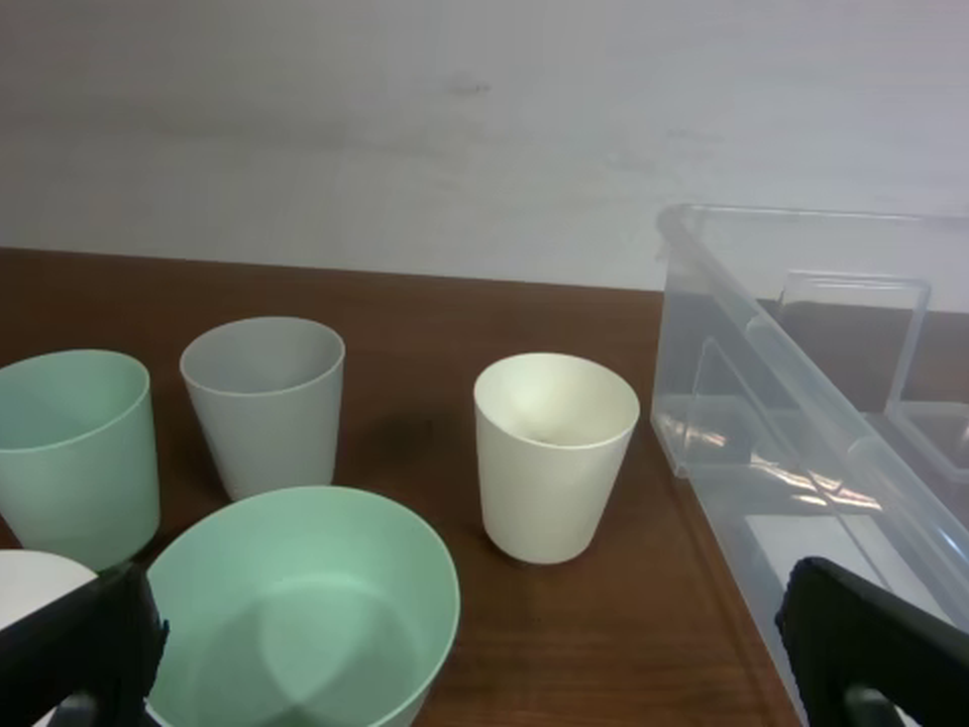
For an observer opposite the camera and looking at it, does the green cup @ (53, 421) appear to the right of the grey cup @ (263, 362)?
=> yes
After exchanging the two side halves of this picture, would the right half contain the grey cup @ (263, 362)?
=> yes
